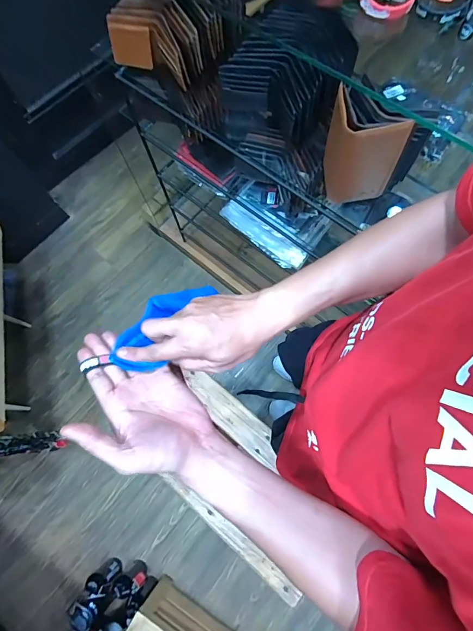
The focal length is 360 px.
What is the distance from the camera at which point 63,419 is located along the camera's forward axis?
148.8 centimetres

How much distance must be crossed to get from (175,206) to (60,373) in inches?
32.77

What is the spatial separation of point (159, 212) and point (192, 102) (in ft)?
2.276

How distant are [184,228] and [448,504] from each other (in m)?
1.459

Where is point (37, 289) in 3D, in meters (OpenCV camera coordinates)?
(-0.900, -0.123, 1.648)

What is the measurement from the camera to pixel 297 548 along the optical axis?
0.336 metres

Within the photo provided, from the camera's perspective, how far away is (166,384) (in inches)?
15.25

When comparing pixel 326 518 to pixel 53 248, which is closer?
pixel 326 518

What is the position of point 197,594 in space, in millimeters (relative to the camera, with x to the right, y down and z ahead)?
(-133, 959, 1265)

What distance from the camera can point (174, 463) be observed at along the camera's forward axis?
331 millimetres

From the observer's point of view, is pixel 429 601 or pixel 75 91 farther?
pixel 75 91

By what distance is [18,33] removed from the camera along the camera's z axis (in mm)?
1216

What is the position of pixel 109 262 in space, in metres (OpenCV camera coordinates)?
(-0.592, -0.250, 1.688)

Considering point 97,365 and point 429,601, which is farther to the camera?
point 97,365

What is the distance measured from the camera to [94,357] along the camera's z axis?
15.38 inches

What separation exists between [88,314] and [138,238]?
41.9cm

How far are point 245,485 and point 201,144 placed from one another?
3.193 feet

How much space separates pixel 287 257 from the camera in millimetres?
1014

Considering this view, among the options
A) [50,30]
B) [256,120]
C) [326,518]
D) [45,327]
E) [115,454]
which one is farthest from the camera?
[45,327]

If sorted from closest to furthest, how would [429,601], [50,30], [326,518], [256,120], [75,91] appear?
[429,601] → [326,518] → [256,120] → [50,30] → [75,91]

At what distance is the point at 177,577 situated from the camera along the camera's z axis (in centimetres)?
127.4

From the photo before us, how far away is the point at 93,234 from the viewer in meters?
1.749

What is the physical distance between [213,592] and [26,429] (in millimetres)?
933
